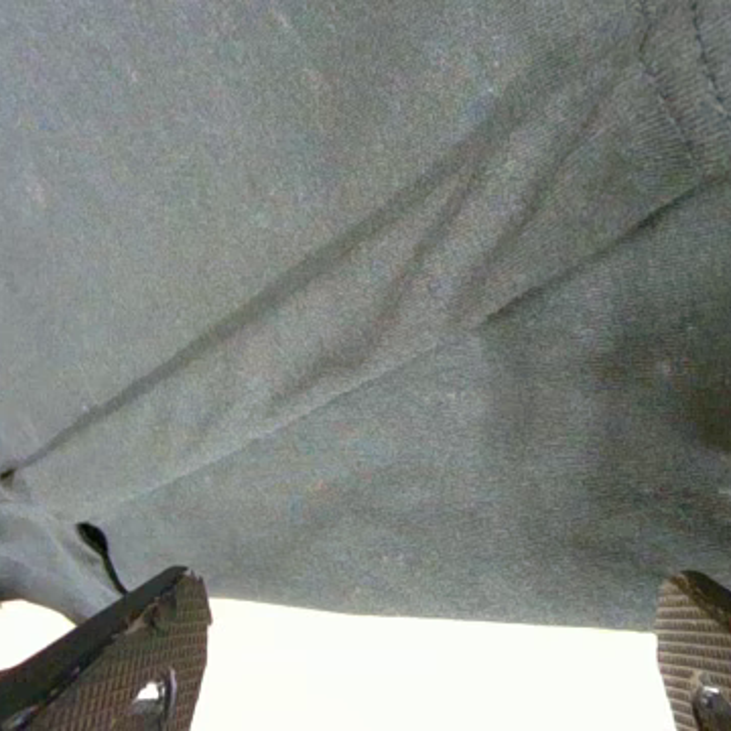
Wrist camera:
**Question:** Looking at this frame, how far are the fingertips from the black fabric at (425, 303) in inches? No need to be exact.
**Answer:** 3 inches.

